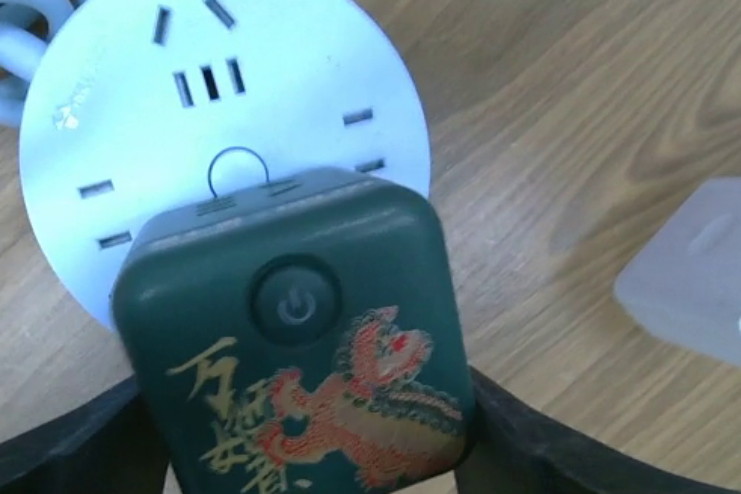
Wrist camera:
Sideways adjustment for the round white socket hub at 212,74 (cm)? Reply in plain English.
In the left-right direction, the round white socket hub at 212,74 is displaced from the claw by 2 cm to the left.
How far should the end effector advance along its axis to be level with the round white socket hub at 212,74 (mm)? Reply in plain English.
In the pointing direction, the distance still to close between the jaws and the round white socket hub at 212,74 is 42 mm.
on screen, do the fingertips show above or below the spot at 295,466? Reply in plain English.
The fingertips appear above the spot at 295,466 in the frame.
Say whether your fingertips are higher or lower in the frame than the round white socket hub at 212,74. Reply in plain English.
The fingertips are lower in the frame.
